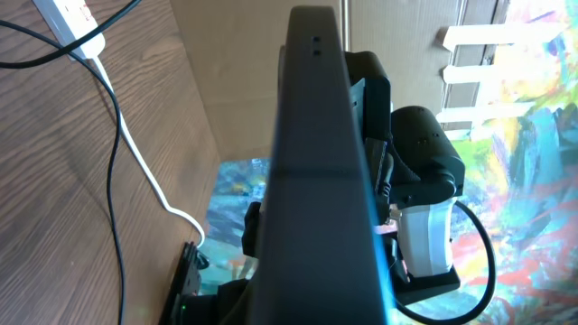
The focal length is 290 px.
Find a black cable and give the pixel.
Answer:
[108, 189]

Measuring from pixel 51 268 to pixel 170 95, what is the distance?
44.1 centimetres

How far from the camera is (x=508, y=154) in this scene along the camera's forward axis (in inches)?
41.66

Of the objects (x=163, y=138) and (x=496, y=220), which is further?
(x=496, y=220)

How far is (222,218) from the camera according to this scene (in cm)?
117.7

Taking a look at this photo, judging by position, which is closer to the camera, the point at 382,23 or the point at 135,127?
the point at 135,127

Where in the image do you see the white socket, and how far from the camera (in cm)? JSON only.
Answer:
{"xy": [69, 13], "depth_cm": 35.2}

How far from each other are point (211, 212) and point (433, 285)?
920 millimetres

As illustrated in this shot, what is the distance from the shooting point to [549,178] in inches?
44.59

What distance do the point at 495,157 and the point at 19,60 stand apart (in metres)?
1.28

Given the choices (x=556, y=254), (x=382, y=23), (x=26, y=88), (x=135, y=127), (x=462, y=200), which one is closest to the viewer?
(x=26, y=88)

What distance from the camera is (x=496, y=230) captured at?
131.7 cm

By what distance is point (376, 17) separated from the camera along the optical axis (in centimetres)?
75.9

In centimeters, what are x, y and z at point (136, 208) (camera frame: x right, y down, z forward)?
(-25.1, 7.4, 47.9)

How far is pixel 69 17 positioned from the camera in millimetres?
351

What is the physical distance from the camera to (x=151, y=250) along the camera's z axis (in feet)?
1.66

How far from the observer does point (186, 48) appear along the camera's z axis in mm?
791

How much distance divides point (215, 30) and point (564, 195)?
1469 mm

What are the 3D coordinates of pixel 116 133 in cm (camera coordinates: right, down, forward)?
(-26.8, -4.6, 44.9)
